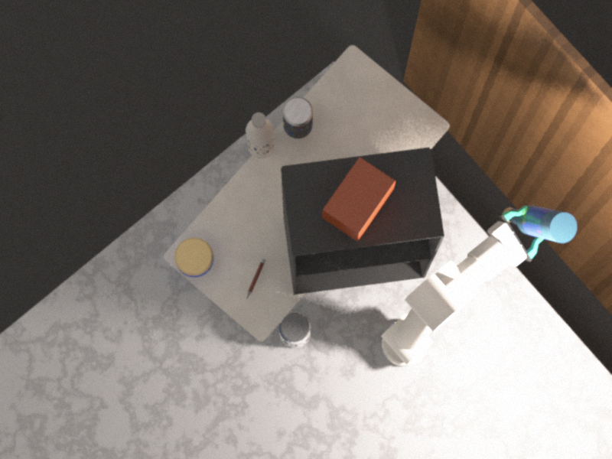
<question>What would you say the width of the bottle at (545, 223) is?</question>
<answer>0.2 ft</answer>
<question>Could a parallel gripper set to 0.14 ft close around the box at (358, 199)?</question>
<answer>No</answer>
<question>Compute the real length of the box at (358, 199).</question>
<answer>0.4 ft</answer>
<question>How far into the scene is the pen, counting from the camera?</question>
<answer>11.6 ft</answer>
